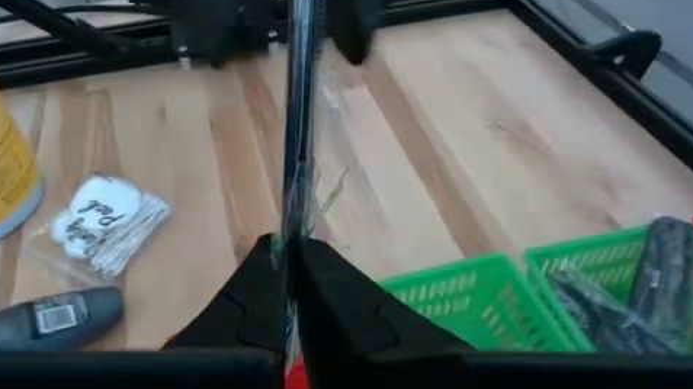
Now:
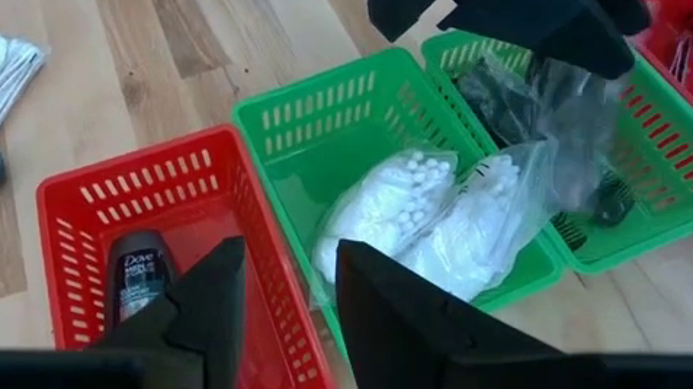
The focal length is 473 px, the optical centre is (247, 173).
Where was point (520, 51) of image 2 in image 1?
[622, 267]
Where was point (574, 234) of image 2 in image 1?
out of view
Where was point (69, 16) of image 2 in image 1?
[193, 177]
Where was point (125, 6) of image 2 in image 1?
[242, 174]
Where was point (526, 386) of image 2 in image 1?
on the gripper
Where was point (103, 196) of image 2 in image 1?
hidden
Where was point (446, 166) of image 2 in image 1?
out of view
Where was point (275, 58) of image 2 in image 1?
[375, 239]
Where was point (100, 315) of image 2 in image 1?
out of view
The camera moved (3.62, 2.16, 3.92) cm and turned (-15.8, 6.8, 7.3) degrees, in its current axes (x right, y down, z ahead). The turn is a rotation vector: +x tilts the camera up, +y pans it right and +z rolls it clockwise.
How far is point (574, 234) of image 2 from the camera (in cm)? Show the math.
Same point in image 1: out of view, so can't triangulate
Depth by eye: about 27.8 cm
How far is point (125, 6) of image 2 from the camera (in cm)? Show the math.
Same point in image 1: (242, 174)
Lens distortion: small
Without the rotation = (242, 174) rotated by (15.8, -6.8, -7.3) degrees = (176, 44)
Shift in x = 176 - 125 = 51 px
Pixels from centre = 176 - 247 = -71 px
Depth = (focal length * move right - pixels from centre * move ahead) / shift = (473 * 3.62 - (-71) * 3.92) / 51 = (1712.26 - (-278.32)) / 51 = 1990.58 / 51 = 39.0 cm
